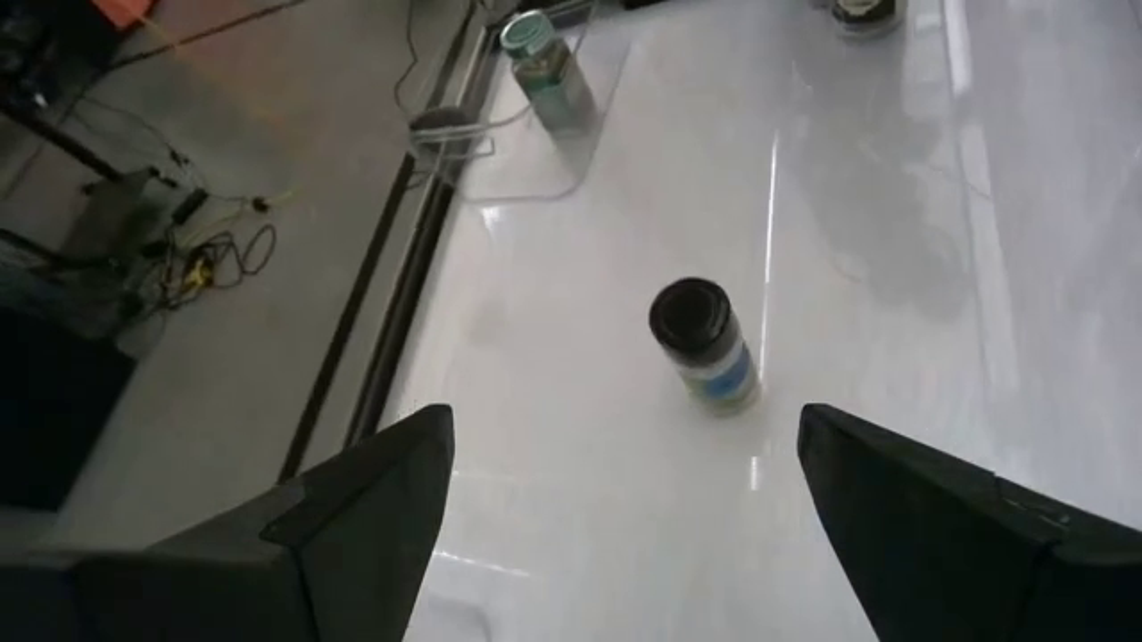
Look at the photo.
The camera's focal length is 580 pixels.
The black-lidded jar at [696, 329] width in inches?
1.5
What's the distance to the lid at [529, 32] from the camera position in inches?
19.2
